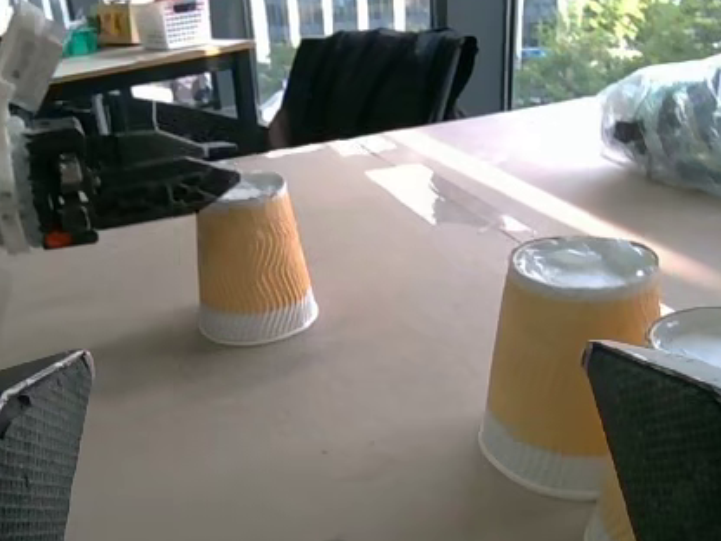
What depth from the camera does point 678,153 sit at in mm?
543

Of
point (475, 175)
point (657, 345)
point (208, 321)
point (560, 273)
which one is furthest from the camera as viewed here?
point (475, 175)

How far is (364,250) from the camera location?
0.502m

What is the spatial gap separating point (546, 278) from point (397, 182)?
0.393 meters

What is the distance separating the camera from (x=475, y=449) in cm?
29.9

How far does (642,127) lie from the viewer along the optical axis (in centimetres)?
56.3

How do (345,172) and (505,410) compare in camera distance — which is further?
(345,172)

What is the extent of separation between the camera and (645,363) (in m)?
0.092

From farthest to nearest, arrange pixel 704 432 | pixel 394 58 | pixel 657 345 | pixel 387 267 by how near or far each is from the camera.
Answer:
1. pixel 394 58
2. pixel 387 267
3. pixel 657 345
4. pixel 704 432

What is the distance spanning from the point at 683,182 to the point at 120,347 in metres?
0.430

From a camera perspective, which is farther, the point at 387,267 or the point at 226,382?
the point at 387,267

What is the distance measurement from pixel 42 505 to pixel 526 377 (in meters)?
0.214

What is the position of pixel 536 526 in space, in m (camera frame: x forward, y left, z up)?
(0.259, -0.064, -0.095)

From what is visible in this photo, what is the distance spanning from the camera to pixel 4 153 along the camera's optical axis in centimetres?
31.6

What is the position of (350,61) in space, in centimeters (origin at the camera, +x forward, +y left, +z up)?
(124.9, 2.1, 37.4)

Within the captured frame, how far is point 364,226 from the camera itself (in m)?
0.548

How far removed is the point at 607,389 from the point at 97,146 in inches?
12.06

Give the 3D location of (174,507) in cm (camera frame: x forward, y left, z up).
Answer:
(27.1, 7.6, -9.7)

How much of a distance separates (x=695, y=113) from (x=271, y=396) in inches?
15.15

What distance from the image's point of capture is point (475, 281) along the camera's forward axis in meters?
0.446

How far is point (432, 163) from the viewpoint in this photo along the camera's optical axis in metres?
0.687

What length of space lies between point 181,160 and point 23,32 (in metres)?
0.097

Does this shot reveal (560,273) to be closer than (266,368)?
Yes
